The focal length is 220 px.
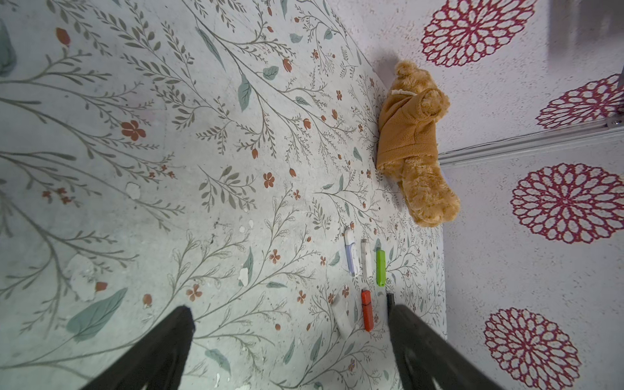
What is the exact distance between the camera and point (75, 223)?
0.139 meters

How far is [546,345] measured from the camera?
0.566 meters

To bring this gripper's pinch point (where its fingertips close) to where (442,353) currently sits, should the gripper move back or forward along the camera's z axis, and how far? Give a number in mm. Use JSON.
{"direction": "back", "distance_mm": 31}

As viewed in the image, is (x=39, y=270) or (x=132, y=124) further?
(x=132, y=124)

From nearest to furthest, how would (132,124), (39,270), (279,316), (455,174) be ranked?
(39,270) → (132,124) → (279,316) → (455,174)

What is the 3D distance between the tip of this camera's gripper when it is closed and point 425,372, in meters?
0.050

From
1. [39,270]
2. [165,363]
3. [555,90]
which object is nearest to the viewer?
[165,363]

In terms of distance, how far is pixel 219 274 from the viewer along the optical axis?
198mm

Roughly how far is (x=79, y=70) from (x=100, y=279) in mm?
134

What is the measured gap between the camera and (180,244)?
0.179m

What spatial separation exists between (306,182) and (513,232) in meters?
0.756

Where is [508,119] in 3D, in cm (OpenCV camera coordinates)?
(59.5, -19.5, 61.2)

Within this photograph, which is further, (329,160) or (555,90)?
(555,90)

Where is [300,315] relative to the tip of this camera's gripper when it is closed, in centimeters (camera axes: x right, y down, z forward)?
(0.4, 8.8, 16.9)

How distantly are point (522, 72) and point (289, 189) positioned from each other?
0.610 m

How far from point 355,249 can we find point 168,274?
0.261m

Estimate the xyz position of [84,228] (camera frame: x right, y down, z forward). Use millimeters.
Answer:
(-138, 21, 142)

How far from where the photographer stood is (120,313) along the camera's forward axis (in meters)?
0.147

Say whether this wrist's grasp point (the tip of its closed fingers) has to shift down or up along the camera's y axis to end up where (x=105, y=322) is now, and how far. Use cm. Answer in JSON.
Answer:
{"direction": "down", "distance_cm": 2.9}

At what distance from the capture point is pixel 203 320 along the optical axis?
184 millimetres

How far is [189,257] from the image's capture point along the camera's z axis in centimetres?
18.2

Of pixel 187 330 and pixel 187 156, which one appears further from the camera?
pixel 187 156

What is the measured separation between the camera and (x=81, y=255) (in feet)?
0.454

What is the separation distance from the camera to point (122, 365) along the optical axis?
0.219ft

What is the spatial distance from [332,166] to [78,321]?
301mm

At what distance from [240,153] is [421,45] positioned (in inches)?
18.54

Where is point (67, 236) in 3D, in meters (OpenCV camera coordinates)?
(-0.143, 0.025, 0.136)
